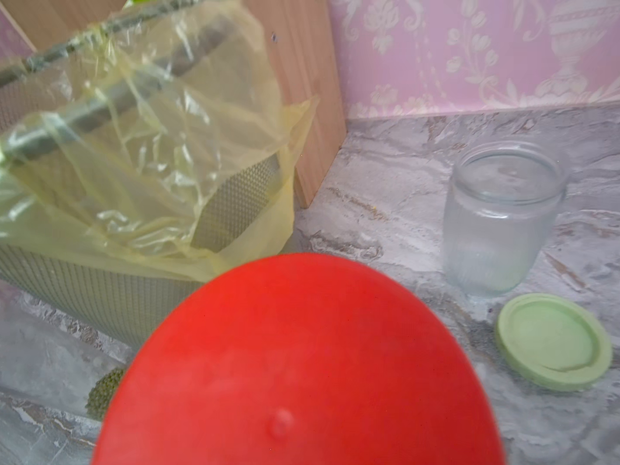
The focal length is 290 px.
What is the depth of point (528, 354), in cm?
25.5
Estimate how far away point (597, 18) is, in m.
0.40
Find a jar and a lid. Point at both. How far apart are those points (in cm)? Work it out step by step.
Jar: pixel (509, 179), depth ~ 22.5 cm
Lid: pixel (552, 341), depth ~ 25.9 cm
Offset in the image plane ~ 13.9 cm
Depth offset = 25.9 - 22.5 = 3.4 cm
Total distance = sqrt(offset in the image plane**2 + depth offset**2) = sqrt(13.9**2 + 3.4**2) = 14.3 cm
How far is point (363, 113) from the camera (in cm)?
61.1
